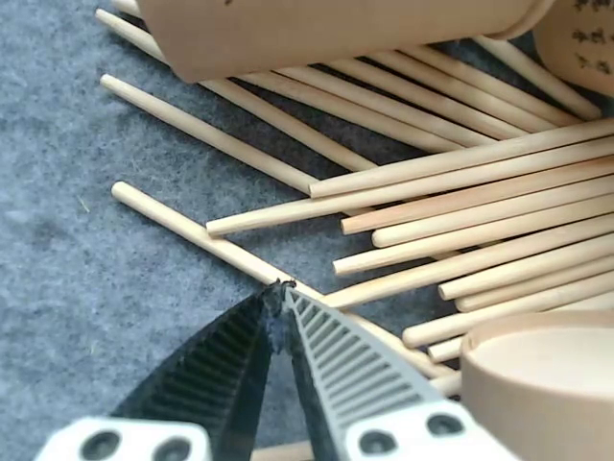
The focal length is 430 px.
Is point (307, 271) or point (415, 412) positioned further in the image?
point (307, 271)

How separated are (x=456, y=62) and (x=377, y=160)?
0.038 metres

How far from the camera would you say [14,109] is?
5.36 inches

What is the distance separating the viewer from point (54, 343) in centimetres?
13.0

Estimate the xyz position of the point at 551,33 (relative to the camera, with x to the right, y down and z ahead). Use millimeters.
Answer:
(70, -56, 124)

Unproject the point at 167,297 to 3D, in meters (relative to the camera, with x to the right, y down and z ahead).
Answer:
(-0.042, 0.020, 0.132)

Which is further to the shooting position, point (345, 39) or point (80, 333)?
point (80, 333)

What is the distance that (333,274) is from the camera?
0.436 feet

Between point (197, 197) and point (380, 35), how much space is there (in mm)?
70

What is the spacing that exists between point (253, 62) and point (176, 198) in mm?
50

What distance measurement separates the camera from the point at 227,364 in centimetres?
9.4

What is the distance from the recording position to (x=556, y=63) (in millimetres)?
130

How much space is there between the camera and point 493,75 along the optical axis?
0.139 metres

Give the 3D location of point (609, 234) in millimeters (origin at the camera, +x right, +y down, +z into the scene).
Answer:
(90, 1, 129)

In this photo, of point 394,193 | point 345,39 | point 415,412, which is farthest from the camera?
point 394,193

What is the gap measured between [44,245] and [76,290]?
1.7 cm

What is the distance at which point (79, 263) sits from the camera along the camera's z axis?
0.132 m

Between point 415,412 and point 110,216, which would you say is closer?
point 415,412

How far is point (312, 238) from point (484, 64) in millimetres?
79

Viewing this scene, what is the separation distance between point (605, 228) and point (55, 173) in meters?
0.167

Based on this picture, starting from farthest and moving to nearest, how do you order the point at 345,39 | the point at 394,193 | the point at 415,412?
the point at 394,193, the point at 345,39, the point at 415,412

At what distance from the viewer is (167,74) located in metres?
0.138

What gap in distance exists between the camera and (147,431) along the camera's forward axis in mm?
69
